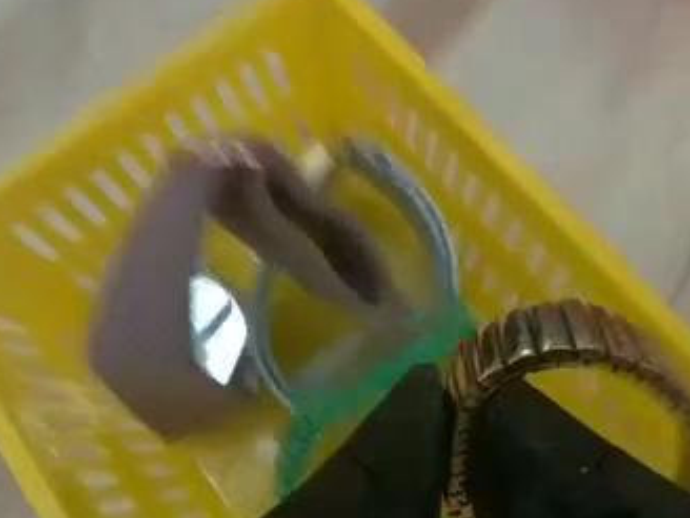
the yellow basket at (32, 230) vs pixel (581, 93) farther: pixel (581, 93)
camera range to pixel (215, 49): 0.16 m
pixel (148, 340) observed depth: 0.13 m
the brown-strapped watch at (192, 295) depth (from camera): 0.12 m
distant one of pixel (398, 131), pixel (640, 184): pixel (640, 184)
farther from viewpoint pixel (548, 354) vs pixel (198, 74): pixel (198, 74)
